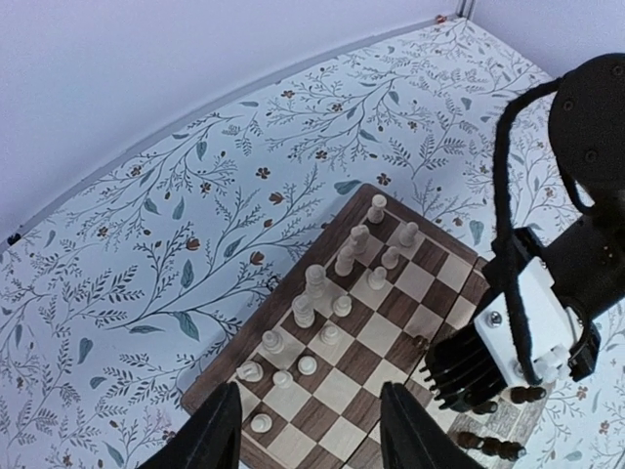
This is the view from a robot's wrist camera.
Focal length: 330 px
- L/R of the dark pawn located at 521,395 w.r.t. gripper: right
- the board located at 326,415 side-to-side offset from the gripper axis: right 0.013m
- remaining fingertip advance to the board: 0.094m
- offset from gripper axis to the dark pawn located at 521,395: right 0.189m, down 0.145m
